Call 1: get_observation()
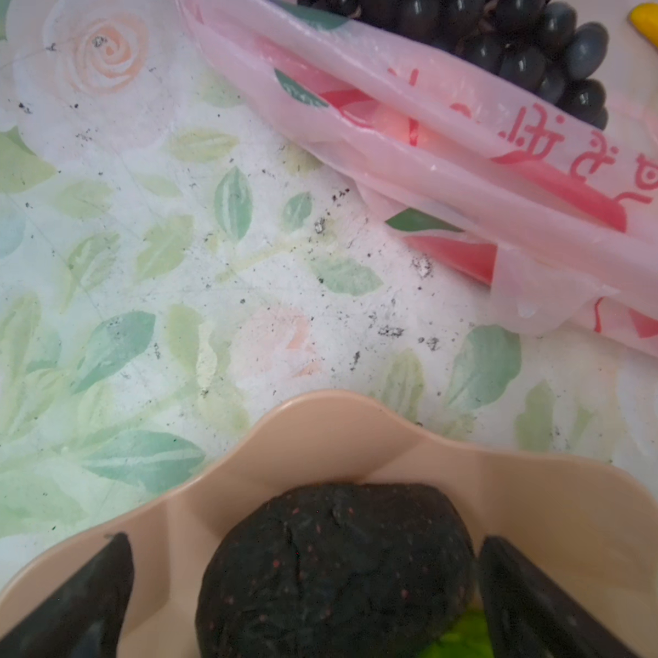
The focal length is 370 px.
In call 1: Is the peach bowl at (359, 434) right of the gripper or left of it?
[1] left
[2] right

2

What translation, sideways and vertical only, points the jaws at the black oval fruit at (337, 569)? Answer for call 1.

Right by 1.0 cm, down by 0.8 cm

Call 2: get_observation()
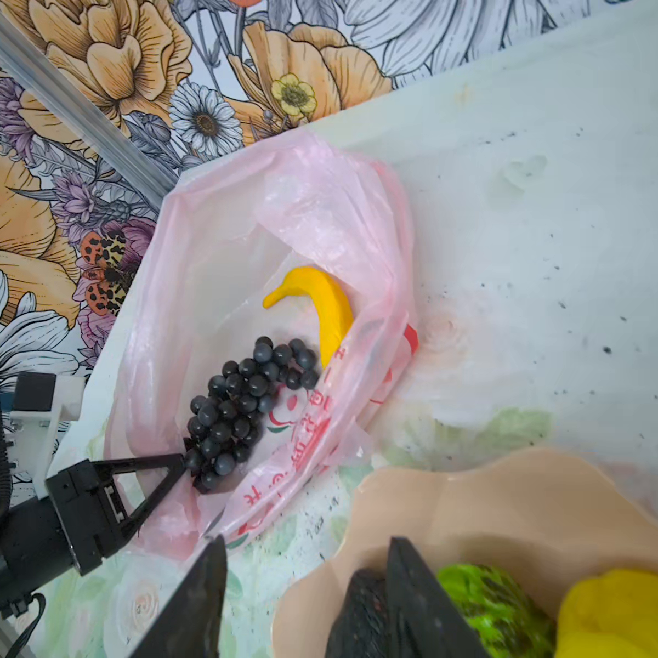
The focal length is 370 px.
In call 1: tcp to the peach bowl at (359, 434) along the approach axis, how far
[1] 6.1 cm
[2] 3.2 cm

2

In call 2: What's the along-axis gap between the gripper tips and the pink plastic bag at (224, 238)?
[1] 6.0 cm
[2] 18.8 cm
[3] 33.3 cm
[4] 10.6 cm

3

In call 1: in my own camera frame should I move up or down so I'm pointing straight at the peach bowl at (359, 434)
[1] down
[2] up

2

